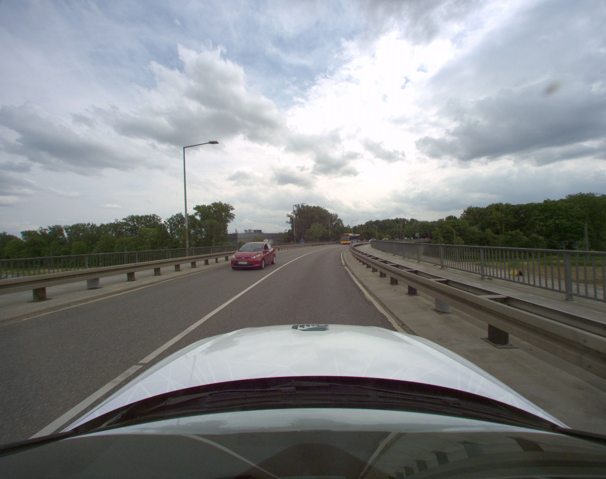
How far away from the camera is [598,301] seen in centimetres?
425

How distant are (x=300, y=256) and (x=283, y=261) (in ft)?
13.5

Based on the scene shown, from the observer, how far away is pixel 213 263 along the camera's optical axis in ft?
47.1

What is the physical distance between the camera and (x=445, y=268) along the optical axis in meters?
9.09

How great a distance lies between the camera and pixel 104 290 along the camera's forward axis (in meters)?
6.55

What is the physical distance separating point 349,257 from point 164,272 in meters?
11.7

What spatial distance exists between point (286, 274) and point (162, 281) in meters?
4.66

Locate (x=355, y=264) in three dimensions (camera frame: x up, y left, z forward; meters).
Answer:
(-1.43, -2.68, 12.60)

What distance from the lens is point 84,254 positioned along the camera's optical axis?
362 inches

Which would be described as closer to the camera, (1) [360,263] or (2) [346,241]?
(1) [360,263]

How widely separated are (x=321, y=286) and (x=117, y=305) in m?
5.26

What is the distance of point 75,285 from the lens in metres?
7.47

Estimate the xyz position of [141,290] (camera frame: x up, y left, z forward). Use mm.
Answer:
(-1573, 5067, 6916)

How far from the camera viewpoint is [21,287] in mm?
4992

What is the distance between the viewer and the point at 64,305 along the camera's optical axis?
5291 mm

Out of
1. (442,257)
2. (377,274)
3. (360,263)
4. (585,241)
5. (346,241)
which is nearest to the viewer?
(377,274)

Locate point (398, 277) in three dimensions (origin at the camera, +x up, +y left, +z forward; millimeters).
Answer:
(-1001, -2366, 5901)

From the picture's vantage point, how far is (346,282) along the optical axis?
313 inches

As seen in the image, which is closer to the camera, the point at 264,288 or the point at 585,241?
the point at 264,288

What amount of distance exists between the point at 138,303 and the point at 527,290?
9.24 metres

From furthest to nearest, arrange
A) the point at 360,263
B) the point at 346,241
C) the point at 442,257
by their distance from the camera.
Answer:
the point at 346,241 → the point at 360,263 → the point at 442,257

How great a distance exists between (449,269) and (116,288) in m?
11.4
